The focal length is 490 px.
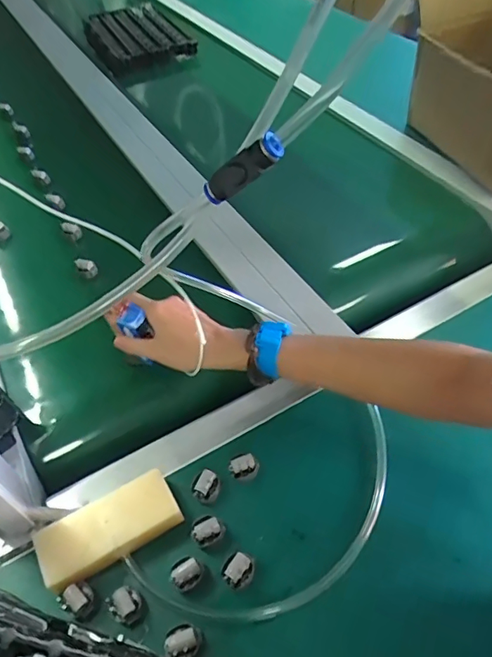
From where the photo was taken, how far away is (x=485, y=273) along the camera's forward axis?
2.195 ft

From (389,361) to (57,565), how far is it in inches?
12.89

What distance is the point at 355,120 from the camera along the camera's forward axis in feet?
2.889

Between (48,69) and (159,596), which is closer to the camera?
(159,596)

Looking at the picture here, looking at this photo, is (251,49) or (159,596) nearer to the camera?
(159,596)

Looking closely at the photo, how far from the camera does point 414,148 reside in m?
0.821

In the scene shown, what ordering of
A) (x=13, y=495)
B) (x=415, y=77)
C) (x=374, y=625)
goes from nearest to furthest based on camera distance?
(x=374, y=625)
(x=13, y=495)
(x=415, y=77)

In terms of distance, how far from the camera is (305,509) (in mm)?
450

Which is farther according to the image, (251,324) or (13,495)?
(251,324)

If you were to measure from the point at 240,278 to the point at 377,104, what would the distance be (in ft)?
1.633

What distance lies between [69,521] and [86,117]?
2.825 ft

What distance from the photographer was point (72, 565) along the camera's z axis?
1.347 ft

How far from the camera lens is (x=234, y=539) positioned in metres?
0.435

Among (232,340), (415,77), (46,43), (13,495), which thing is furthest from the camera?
(46,43)

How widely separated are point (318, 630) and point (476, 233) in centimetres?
58.1

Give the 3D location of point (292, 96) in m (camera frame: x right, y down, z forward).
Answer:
(0.099, -0.499, 1.066)

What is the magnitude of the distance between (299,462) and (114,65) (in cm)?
111.5

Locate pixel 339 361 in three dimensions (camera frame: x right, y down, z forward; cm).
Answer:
(8.5, 3.0, 44.9)

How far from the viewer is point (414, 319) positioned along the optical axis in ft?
2.103

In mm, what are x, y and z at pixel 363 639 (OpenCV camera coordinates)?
(92, 241, 385)

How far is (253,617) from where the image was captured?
396 millimetres

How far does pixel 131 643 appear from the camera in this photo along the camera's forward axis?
0.392 m

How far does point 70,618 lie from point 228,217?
53.7 centimetres
